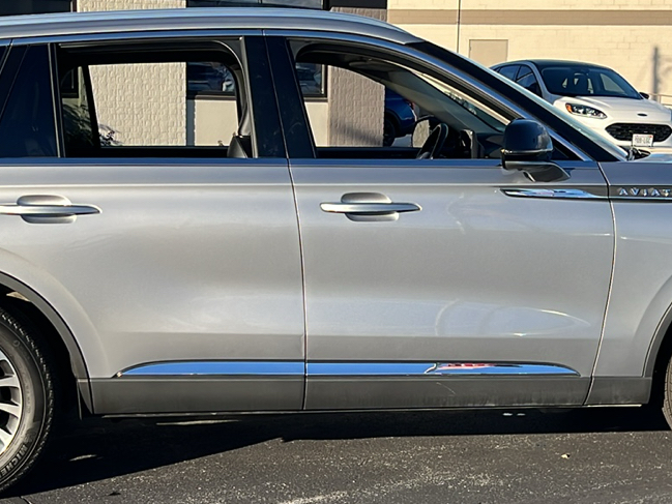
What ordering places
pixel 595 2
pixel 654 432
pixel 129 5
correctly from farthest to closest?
pixel 595 2 > pixel 129 5 > pixel 654 432

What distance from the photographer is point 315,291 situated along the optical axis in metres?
4.99

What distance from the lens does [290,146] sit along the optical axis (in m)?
5.11

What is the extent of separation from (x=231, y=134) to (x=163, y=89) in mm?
4290

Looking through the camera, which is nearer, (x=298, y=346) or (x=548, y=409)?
(x=298, y=346)

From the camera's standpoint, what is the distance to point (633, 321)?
5.21 meters

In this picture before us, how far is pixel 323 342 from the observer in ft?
16.4

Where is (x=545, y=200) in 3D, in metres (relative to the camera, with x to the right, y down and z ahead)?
(0.82, -0.20, 5.12)

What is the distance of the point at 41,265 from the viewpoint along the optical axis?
4.88 m

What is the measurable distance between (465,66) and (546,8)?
43349 millimetres

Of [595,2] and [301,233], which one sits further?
[595,2]

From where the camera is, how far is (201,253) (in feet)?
16.2

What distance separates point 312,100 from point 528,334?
2.84 m

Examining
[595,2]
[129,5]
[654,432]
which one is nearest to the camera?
[654,432]

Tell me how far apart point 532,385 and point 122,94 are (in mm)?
3285

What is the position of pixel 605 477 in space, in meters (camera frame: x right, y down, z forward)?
(1.12, 0.94, 5.36)

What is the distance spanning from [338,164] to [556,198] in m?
0.87

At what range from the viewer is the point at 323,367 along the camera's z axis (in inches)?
198

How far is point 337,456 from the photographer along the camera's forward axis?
5659 mm

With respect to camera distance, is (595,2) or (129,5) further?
(595,2)

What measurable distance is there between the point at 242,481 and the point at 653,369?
175 cm

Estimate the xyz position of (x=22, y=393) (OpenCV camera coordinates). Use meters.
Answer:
(-1.21, 0.55, 4.94)

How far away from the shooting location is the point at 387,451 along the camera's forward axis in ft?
18.8
